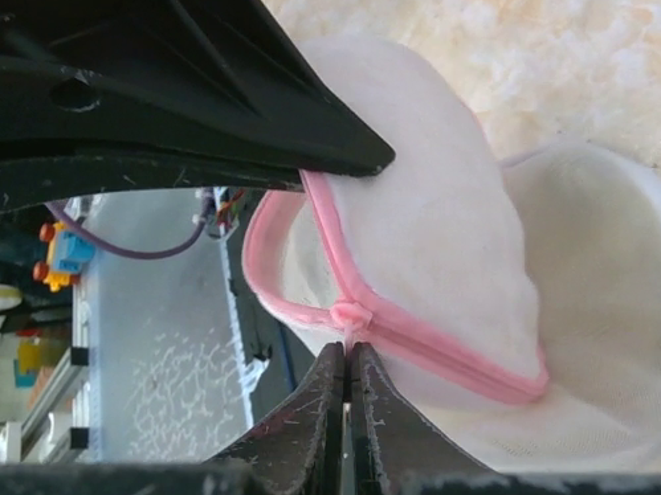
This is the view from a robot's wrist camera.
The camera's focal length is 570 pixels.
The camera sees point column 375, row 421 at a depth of 9.1 centimetres.
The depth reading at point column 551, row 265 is 24.6 centimetres.
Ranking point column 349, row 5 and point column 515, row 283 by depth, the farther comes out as point column 349, row 5.
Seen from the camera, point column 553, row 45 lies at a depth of 30.1 centimetres.
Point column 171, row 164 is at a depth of 14.6 centimetres.
